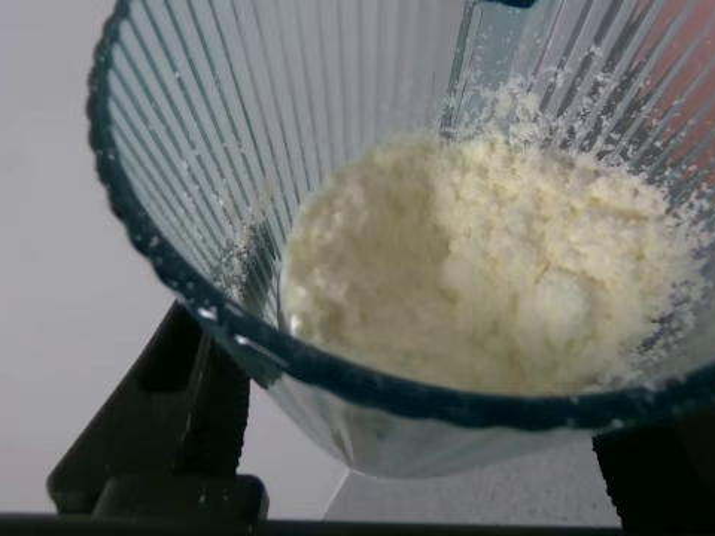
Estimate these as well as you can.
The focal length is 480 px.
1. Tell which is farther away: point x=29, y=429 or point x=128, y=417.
Point x=29, y=429
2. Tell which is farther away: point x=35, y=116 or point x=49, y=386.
Point x=49, y=386
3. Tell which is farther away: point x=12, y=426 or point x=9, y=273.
Point x=12, y=426
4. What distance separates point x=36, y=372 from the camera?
~49.4 cm
